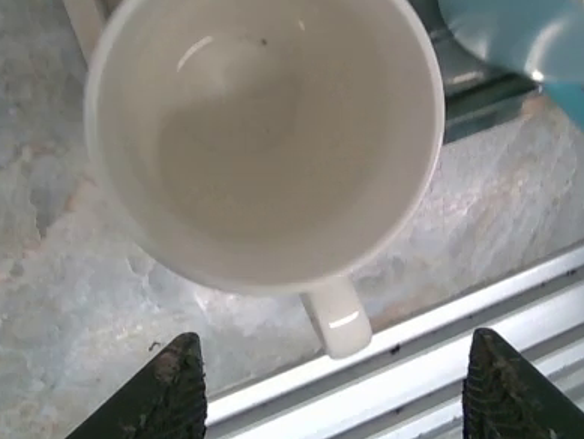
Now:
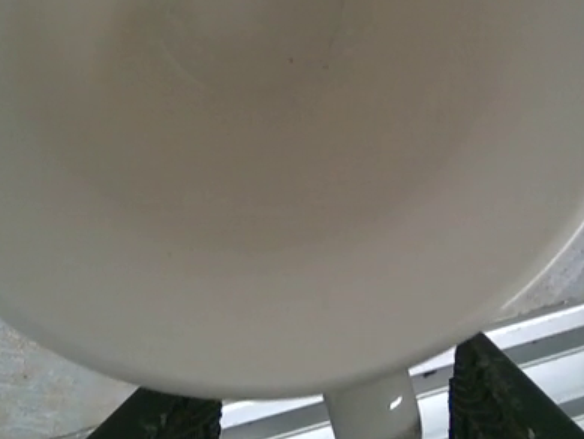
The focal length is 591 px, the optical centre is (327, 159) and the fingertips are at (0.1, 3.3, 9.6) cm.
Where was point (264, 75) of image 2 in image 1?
[250, 143]
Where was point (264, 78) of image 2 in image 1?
[251, 145]
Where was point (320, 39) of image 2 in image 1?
[284, 115]
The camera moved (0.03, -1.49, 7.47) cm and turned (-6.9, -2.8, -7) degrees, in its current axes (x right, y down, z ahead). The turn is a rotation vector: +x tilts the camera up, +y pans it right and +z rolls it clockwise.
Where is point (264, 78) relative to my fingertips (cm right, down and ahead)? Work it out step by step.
In image 1: (251, 145)
Lens distortion: small
Corrected for the turn = (251, 145) rotated by (6.9, 2.8, 7) degrees = (286, 66)
Shift in x = 286 - 264 = 22 px
Pixels from centre = 286 - 327 = -41 px
Depth = (focal length * move right - pixels from centre * move ahead) / shift = (591 * 0.03 - (-41) * 7.47) / 22 = (17.73 - (-306.27)) / 22 = 324 / 22 = 14.7 cm
Right of the camera = (x - centre x) * depth / focal length = (264 - 327) * 14.7 / 591 = -1.6 cm
Down from the camera = (y - centre y) * depth / focal length = (78 - 159) * 14.7 / 591 = -2.0 cm
From the fingertips = (right, down, depth) - fingertips = (-1.6, -2.0, 14.7) - (0.1, 3.3, 9.6) = (-1.7, -5.3, 5.1) cm
If I closed now, would that point be between the fingertips? no
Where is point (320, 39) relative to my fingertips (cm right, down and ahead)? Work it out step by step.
In image 1: (284, 115)
Lens distortion: small
Corrected for the turn = (284, 115) rotated by (6.9, 2.8, 7) degrees = (323, 40)
Shift in x = 323 - 320 = 3 px, too small to triangulate
Estimated depth: about 14.8 cm
Right of the camera = (x - centre x) * depth / focal length = (320 - 327) * 14.8 / 591 = -0.2 cm
Down from the camera = (y - centre y) * depth / focal length = (39 - 159) * 14.8 / 591 = -3.0 cm
From the fingertips = (right, down, depth) - fingertips = (-0.2, -3.0, 14.8) - (0.1, 3.3, 9.6) = (-0.3, -6.3, 5.2) cm
If I closed now, would that point be between the fingertips? no
